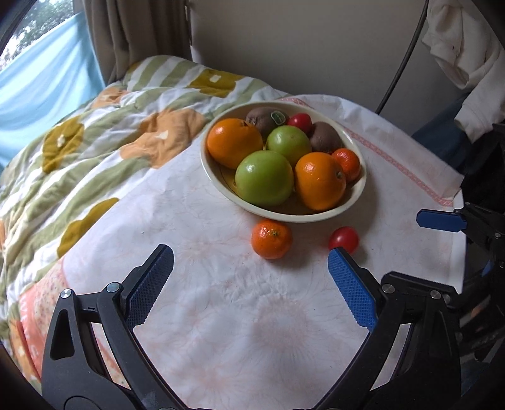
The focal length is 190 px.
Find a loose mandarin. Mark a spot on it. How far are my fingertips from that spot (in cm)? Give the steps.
Where the fingertips would meet: at (251, 243), depth: about 13.1 cm
Loose mandarin: at (270, 239), depth: about 15.6 cm
Forward = object depth - fingertip depth = 15.6 - 13.1 = 2.5 cm
Right of the fingertips: about 1.6 cm
Down from the fingertips: about 0.3 cm
Total distance = sqrt(forward^2 + right^2 + down^2) = sqrt(2.5^2 + 1.6^2 + 0.3^2) = 3.0 cm
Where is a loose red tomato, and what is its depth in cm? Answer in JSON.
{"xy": [344, 239], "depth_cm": 16.4}
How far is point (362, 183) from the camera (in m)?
0.19
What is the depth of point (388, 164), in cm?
26.5
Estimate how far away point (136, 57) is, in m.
0.70
